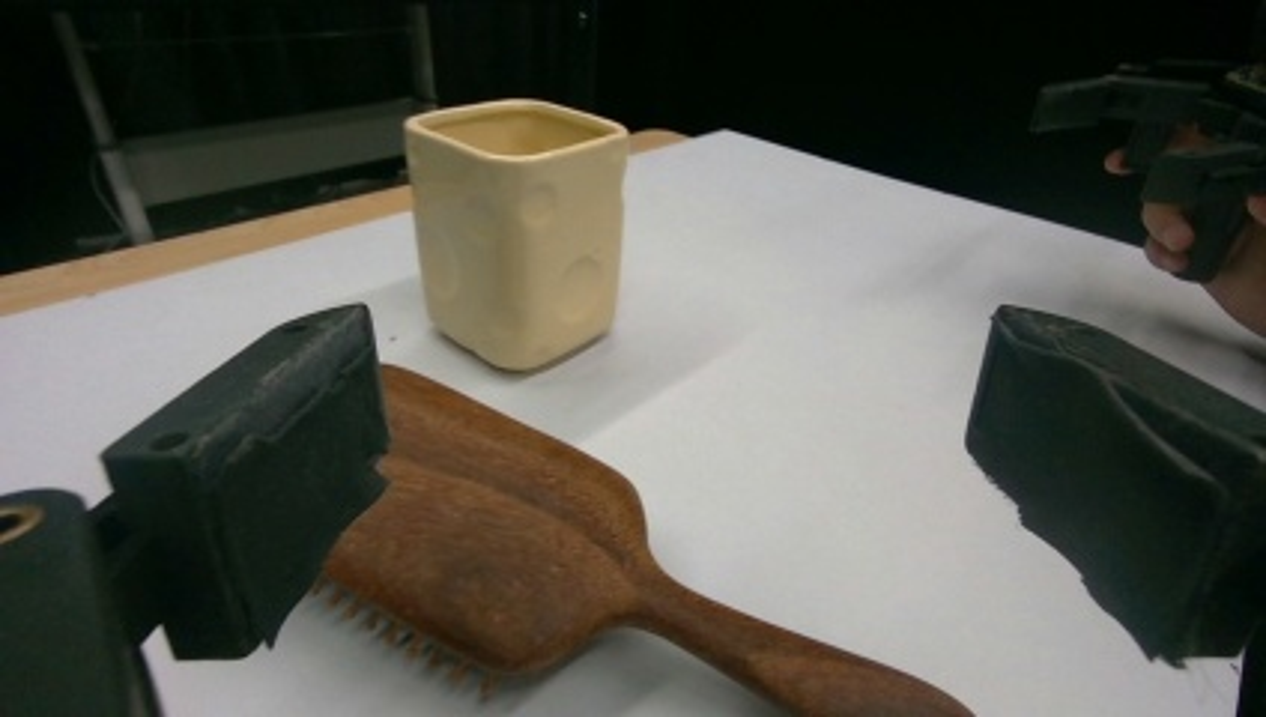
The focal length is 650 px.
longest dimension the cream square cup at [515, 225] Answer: 14.2 centimetres
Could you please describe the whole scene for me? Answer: A cream square cup and a brown wooden paddle brush rest on a white surface, with dark gripper fingers on either side of the view. Part of a hand and another dark gripper-like device are visible at the upper right. The background is mostly dark, with a pale frame-like structure at the upper left.
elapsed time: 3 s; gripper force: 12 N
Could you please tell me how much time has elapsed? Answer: The elapsed time is 3 seconds.
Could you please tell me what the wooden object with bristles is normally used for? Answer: It is normally used for brushing and detangling hair.
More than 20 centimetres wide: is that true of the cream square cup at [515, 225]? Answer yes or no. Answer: no
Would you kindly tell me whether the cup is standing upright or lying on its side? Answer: Standing upright
